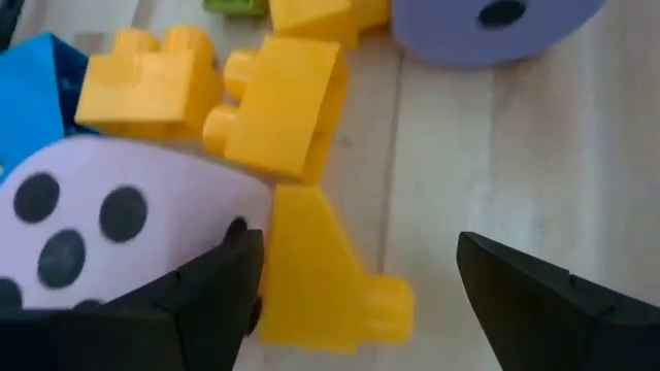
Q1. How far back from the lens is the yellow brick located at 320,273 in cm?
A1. Looks like 12.4 cm.

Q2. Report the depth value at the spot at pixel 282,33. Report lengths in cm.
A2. Somewhere near 16.2 cm.

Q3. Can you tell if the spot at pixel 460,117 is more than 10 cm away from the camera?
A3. yes

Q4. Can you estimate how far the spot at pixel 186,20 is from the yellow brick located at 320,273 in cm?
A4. Somewhere around 18.4 cm.

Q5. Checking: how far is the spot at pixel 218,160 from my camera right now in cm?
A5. It's roughly 18.3 cm from the lens.

